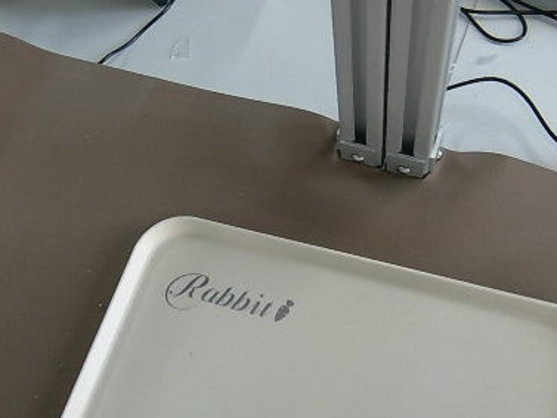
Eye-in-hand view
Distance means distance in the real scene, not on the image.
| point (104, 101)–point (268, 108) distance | 13.5 cm |
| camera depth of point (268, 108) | 51.7 cm |
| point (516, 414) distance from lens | 40.1 cm |
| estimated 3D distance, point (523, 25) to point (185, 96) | 33.6 cm |
